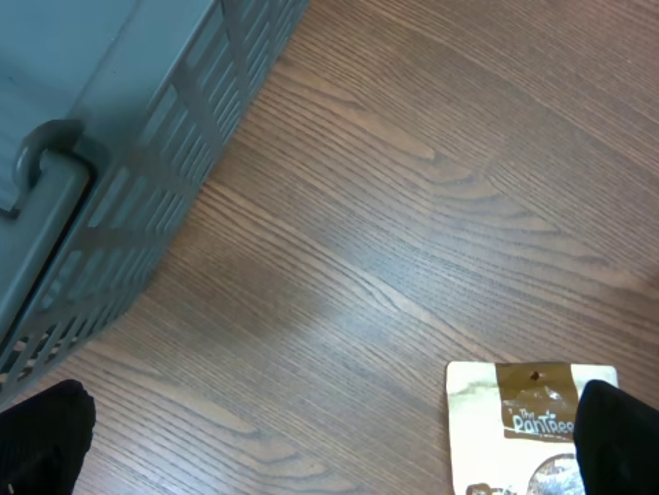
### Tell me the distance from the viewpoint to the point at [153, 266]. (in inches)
13.6 inches

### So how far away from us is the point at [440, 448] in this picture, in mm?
389 millimeters

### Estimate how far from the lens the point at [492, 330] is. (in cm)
39.5 centimeters

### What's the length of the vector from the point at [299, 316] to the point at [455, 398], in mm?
153 millimeters

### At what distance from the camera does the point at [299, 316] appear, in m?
0.382 meters

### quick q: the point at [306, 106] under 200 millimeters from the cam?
nope

